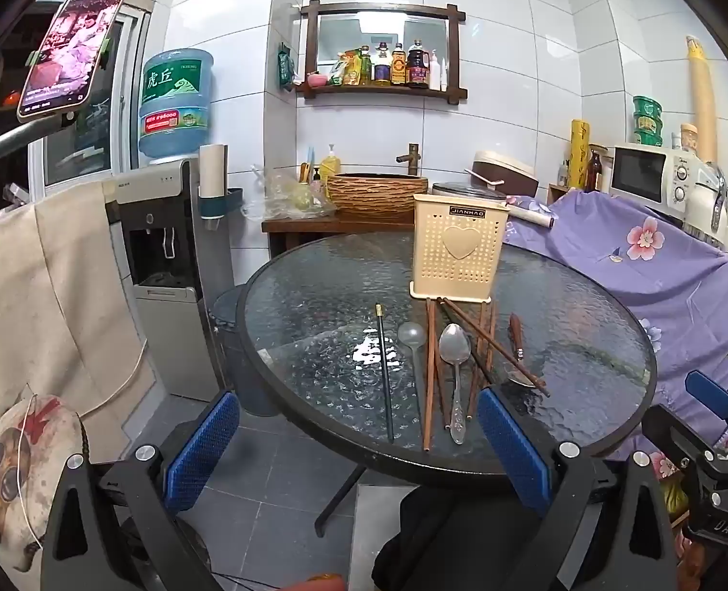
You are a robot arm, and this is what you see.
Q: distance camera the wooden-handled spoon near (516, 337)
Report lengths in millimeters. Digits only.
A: 349
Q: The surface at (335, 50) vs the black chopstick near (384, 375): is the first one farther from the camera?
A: yes
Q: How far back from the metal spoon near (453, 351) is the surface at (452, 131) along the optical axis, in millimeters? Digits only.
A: 873
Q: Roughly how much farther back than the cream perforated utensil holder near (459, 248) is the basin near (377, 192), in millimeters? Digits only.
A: 522
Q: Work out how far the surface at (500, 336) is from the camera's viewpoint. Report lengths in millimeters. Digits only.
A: 366
